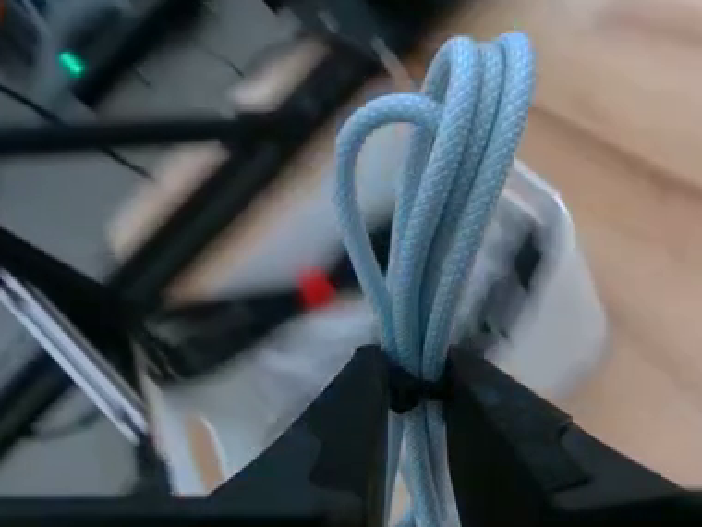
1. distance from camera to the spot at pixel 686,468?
214 mm.
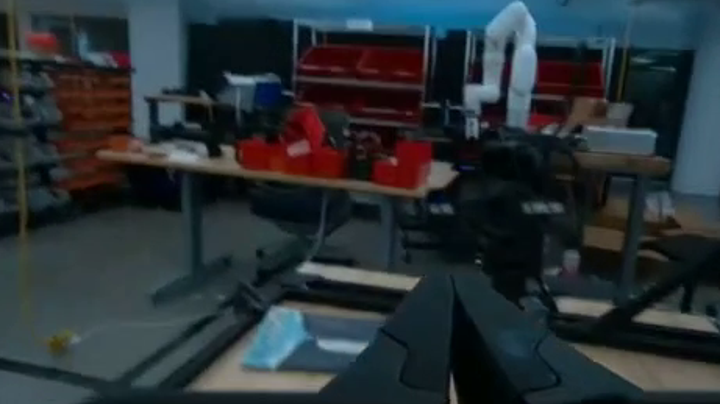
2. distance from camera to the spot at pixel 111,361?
2367 mm.
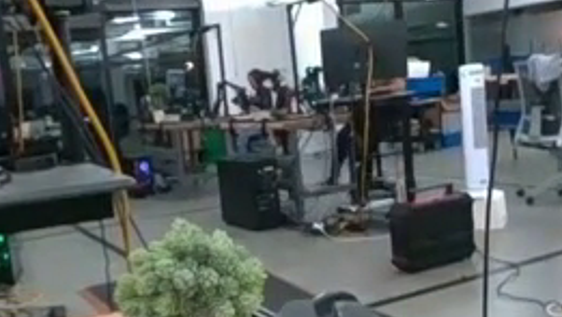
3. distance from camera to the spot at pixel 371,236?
4657 mm.
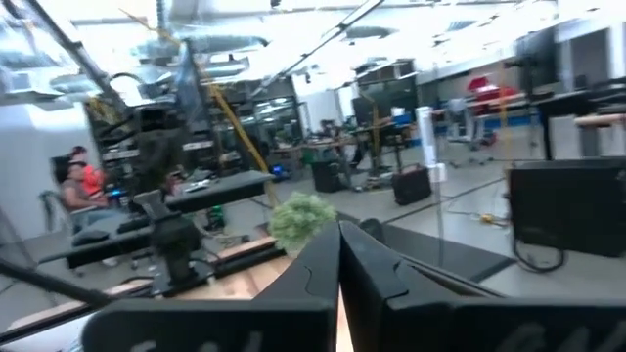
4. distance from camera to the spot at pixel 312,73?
5394 mm.
